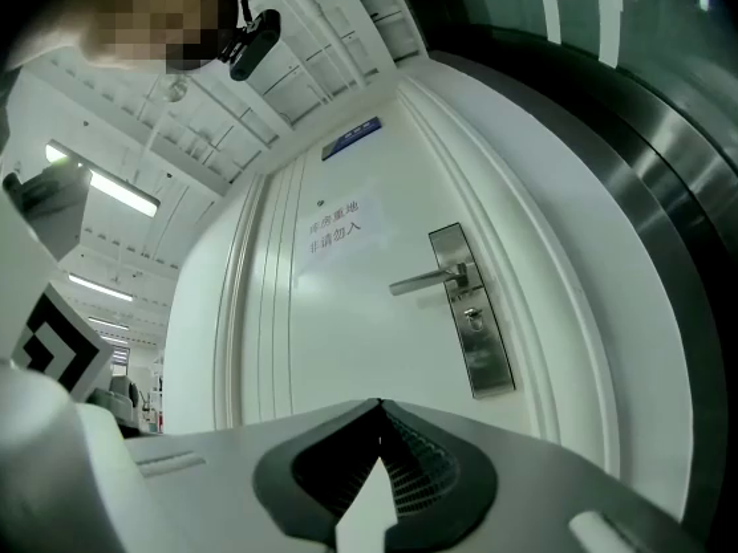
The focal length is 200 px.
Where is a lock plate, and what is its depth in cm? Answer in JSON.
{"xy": [487, 364], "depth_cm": 30.6}
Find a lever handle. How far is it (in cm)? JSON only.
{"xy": [458, 275], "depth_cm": 31.4}
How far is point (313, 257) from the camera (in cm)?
57.4
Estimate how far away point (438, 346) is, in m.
0.36
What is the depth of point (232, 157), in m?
1.22
